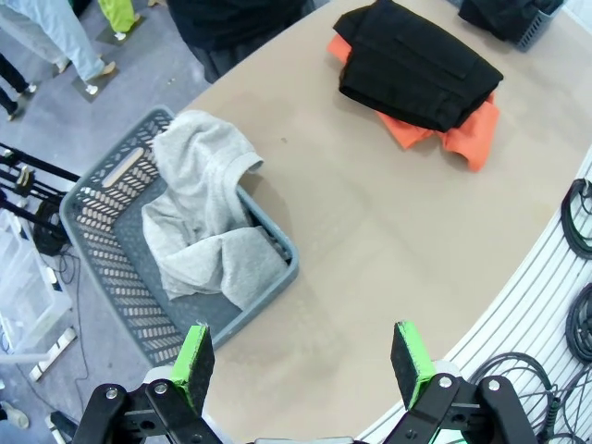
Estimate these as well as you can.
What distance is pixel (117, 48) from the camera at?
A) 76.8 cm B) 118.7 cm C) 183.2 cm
C
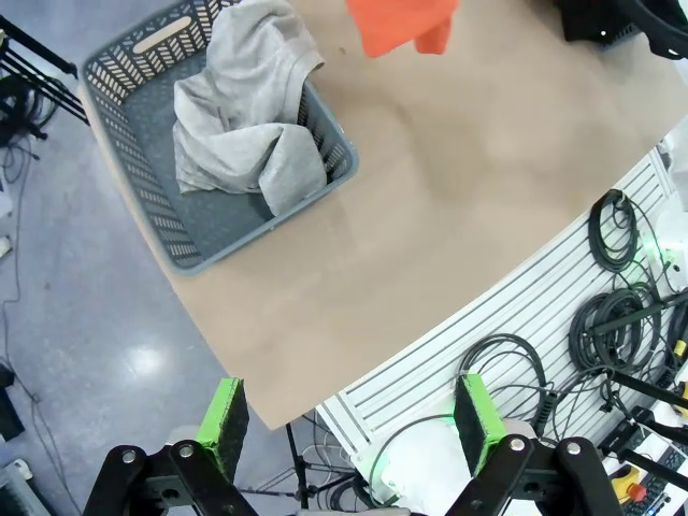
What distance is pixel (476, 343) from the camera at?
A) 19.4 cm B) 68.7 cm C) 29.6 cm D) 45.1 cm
B
